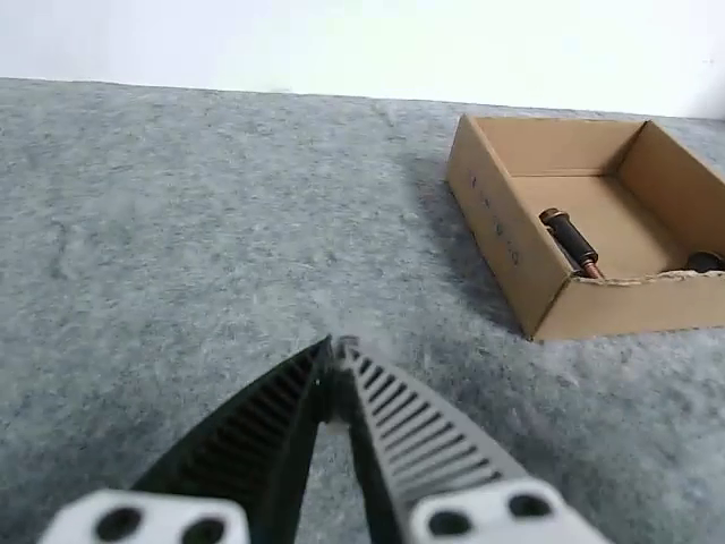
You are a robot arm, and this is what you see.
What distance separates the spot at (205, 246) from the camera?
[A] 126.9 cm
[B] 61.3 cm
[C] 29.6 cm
C

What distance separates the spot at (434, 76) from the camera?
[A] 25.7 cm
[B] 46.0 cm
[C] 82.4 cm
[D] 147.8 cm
B

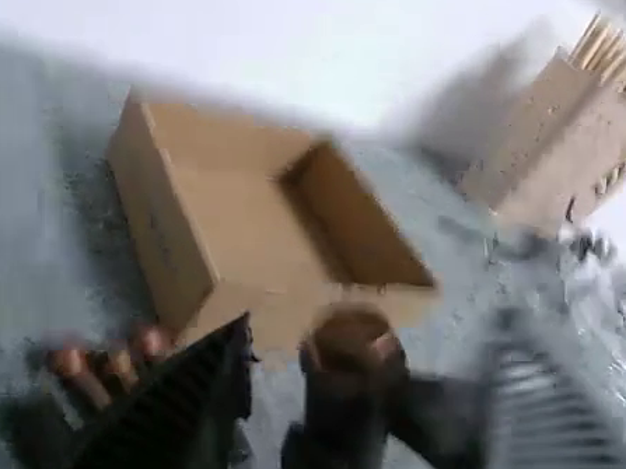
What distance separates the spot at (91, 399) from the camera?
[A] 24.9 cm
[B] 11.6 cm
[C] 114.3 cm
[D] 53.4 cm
A

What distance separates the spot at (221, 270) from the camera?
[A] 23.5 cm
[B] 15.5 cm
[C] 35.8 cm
C

